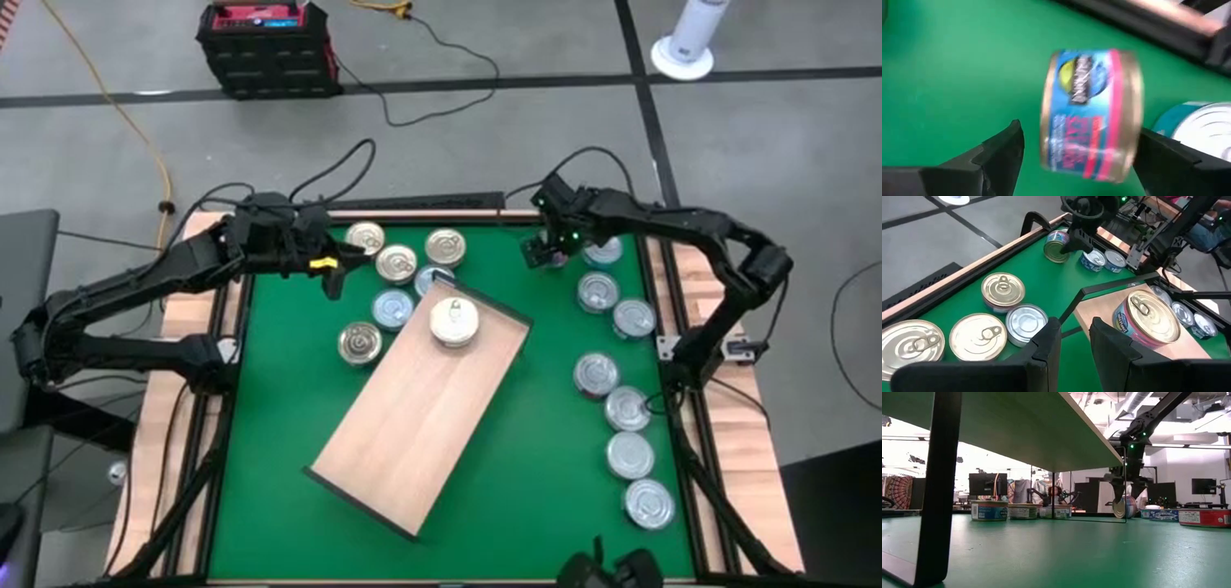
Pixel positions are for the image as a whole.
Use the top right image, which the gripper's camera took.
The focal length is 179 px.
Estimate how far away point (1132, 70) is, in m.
0.082
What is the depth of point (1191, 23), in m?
0.148
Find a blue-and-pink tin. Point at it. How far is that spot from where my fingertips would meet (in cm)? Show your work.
Where the fingertips would meet: pixel (1075, 129), depth ≈ 10.9 cm
Blue-and-pink tin: pixel (1092, 113), depth ≈ 7.9 cm
Ahead = object depth − fingertip depth = 7.9 − 10.9 = -3.0 cm
Right of the fingertips ≈ 0.5 cm
Down from the fingertips ≈ -1.2 cm
Total distance = √(ahead² + right² + down²) = √((-3.0)² + 0.5² + (-1.2)²) = 3.3 cm
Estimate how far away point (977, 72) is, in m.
0.161
